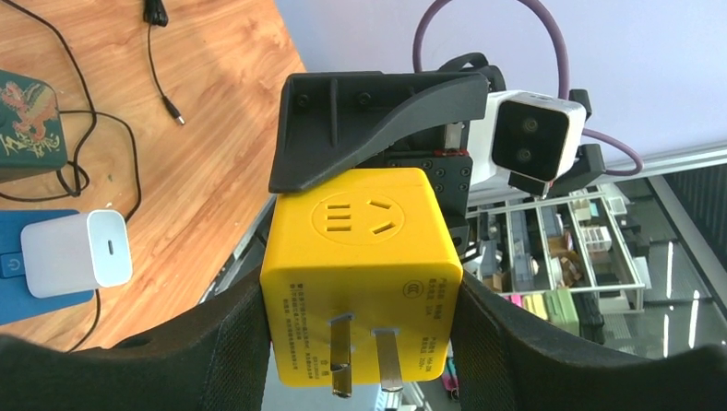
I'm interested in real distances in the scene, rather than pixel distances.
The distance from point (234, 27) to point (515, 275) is 13.2 ft.
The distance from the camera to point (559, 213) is 14.5 ft.
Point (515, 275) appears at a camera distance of 13.3 ft.
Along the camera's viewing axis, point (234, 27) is 1.9 ft out.
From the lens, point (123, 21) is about 1.3 ft away.
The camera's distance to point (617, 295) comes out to 12.7 ft.
